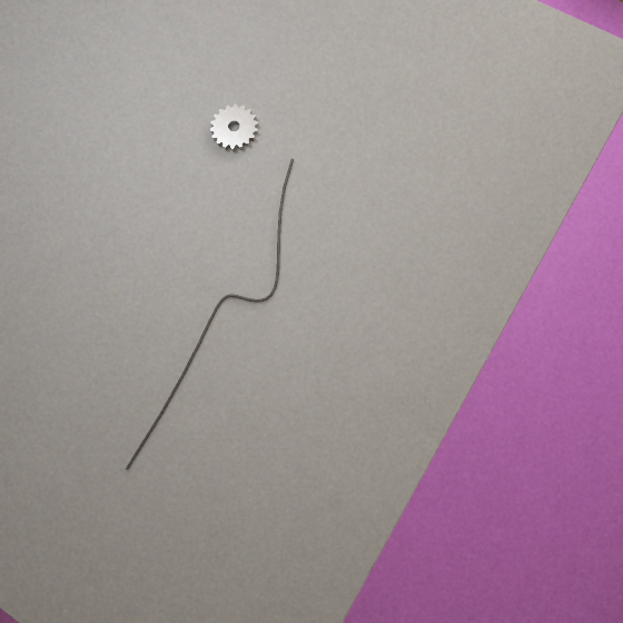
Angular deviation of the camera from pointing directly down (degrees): 10
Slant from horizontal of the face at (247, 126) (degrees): 1
